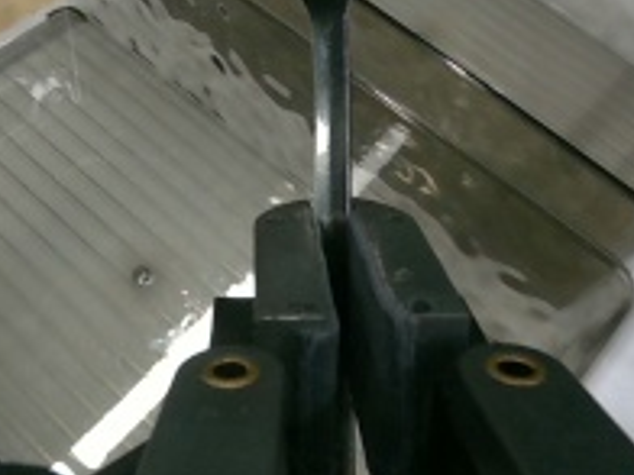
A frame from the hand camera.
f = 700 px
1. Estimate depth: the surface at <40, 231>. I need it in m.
Roughly 0.265 meters
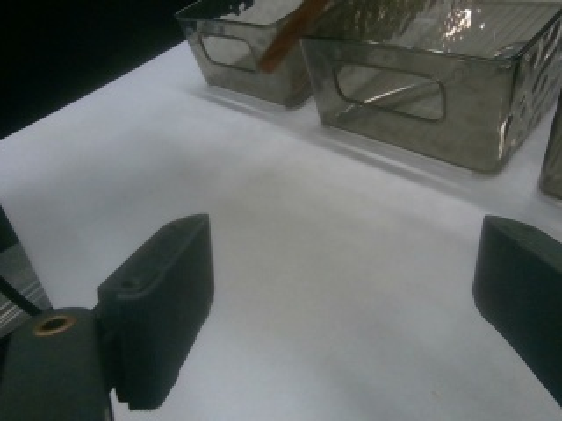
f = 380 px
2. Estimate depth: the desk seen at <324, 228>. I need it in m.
Roughly 0.239 meters
